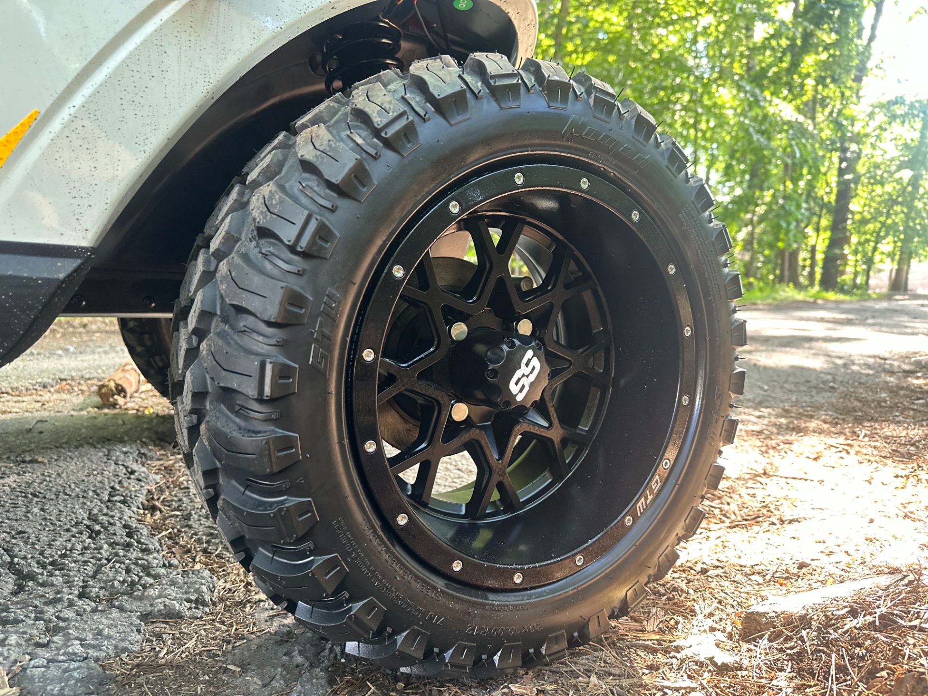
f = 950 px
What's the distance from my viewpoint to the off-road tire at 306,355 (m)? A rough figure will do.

The camera is 0.80 m from the off-road tire at 306,355.

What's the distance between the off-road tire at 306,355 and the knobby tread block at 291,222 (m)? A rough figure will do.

The distance is about 0.11 m.

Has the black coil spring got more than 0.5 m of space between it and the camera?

Yep

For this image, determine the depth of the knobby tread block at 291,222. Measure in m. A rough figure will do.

It's about 0.81 m away.

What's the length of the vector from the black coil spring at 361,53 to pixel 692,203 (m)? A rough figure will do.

About 0.40 m.

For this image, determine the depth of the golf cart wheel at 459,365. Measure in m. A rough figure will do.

I'd estimate 0.98 m.

